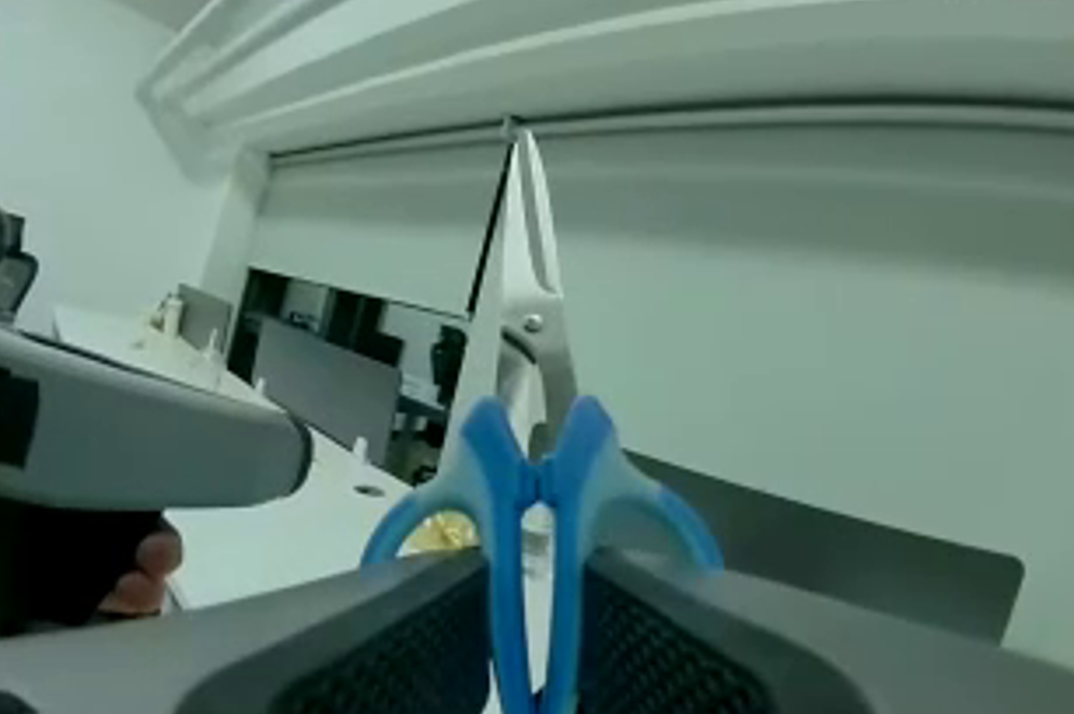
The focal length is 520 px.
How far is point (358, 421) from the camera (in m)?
1.30
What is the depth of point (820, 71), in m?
0.97
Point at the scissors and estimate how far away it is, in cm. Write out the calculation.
Location: (582, 470)
Edge pixels: (444, 445), (714, 542)
Apparent span = √((714 − 444)² + (542 − 445)²) = 287 px
Actual span ≈ 6.2 cm
Depth = focal length × actual span / apparent span = 520 × 6.2 / 287 = 11.2 cm
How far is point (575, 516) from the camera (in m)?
0.10
